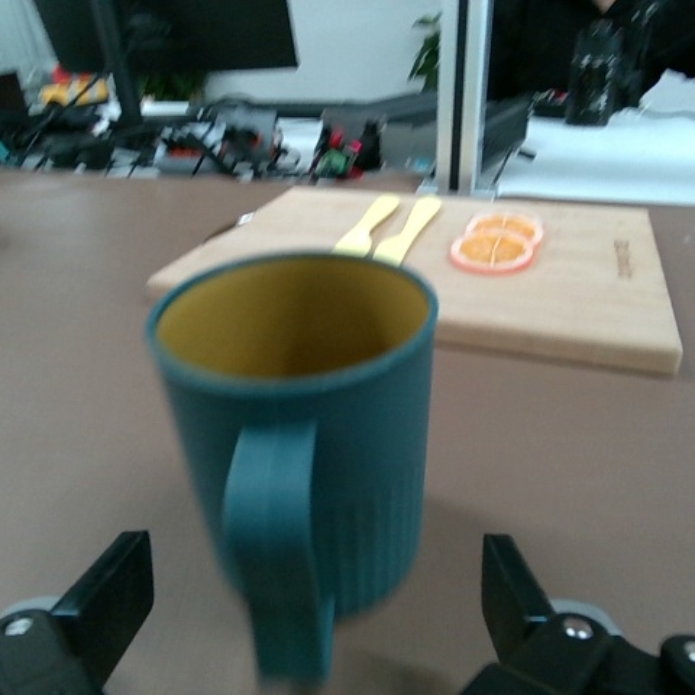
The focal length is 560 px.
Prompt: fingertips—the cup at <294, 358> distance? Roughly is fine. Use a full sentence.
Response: The cup at <294, 358> is located 7 cm from the end effector's fingertips.

